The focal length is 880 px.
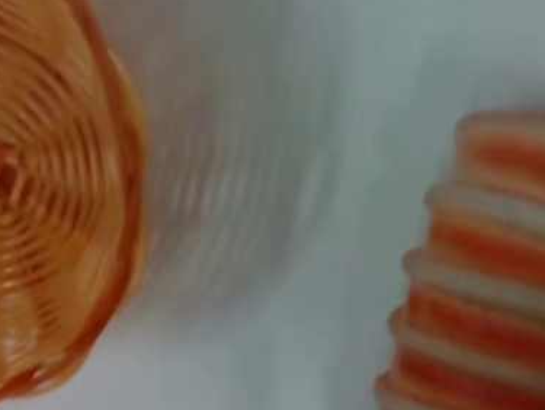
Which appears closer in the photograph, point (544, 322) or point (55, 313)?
point (544, 322)

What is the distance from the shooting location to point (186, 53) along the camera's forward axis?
0.24m

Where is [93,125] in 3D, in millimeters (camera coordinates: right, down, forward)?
(-47, -21, 234)

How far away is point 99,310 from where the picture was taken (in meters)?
0.21

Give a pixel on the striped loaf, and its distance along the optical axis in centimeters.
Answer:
(535, 326), 18.0 centimeters

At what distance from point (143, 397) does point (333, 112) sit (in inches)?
3.69

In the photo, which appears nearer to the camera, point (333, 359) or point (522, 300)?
point (522, 300)

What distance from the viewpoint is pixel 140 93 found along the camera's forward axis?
0.808ft

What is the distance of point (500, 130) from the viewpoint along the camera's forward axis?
0.19 metres

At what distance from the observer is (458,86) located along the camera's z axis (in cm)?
22.4

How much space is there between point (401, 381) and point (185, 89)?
10.1 centimetres

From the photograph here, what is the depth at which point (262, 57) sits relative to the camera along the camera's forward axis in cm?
23.8

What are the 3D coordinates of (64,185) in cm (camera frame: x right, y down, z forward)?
(-5.5, -0.5, 23.7)

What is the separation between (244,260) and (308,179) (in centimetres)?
2.8

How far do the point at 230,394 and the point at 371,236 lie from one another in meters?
0.06

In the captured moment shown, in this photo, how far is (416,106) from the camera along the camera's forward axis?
0.744ft

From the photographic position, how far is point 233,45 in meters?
0.24
